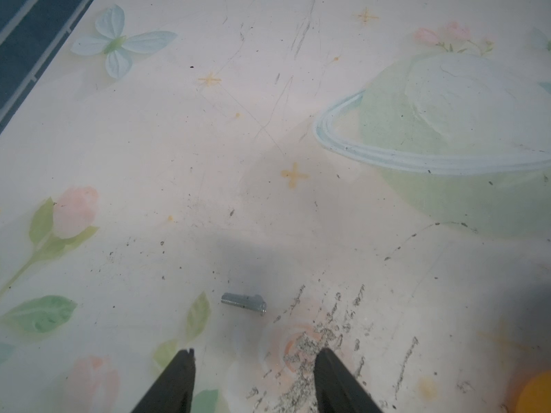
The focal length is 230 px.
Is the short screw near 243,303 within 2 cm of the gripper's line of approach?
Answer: No.
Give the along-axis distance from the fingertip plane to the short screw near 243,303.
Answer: That'd be 6.4 cm.
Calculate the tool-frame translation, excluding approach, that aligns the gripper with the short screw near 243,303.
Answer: It's 0.7 cm left and 4.0 cm down.
